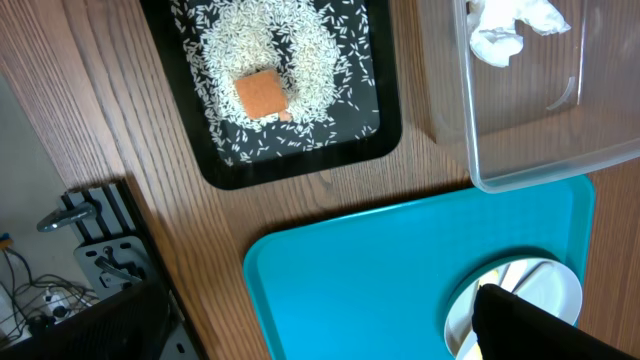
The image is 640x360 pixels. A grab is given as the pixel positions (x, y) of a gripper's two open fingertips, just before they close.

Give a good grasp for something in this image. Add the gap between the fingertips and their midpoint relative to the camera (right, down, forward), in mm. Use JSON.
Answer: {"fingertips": [[234, 104], [293, 81]], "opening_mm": 59, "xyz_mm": [-54, -82, 303]}

